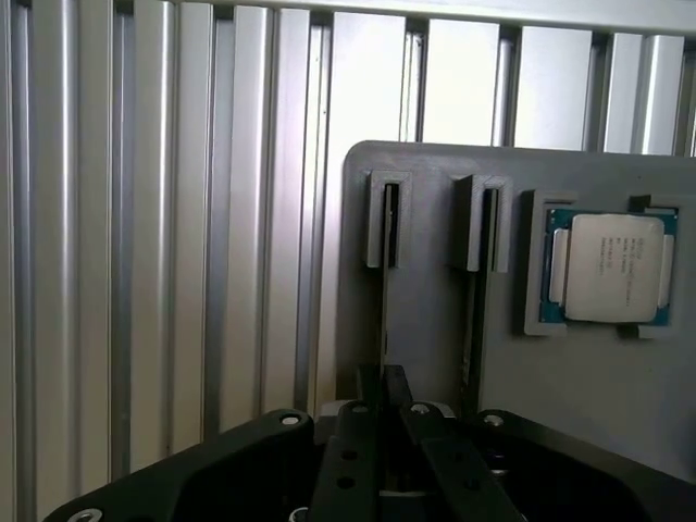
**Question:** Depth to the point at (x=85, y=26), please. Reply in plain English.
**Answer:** The point at (x=85, y=26) appears at a camera distance of 6.8 in.

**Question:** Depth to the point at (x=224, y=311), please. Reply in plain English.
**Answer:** The point at (x=224, y=311) appears at a camera distance of 7.3 in.

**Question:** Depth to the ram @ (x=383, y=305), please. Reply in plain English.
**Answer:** The ram @ (x=383, y=305) appears at a camera distance of 6.7 in.

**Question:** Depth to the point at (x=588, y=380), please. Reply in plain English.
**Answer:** The point at (x=588, y=380) appears at a camera distance of 7.2 in.

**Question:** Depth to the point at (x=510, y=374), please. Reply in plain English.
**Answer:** The point at (x=510, y=374) appears at a camera distance of 7.2 in.

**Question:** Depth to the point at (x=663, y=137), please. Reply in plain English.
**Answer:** The point at (x=663, y=137) appears at a camera distance of 7.3 in.

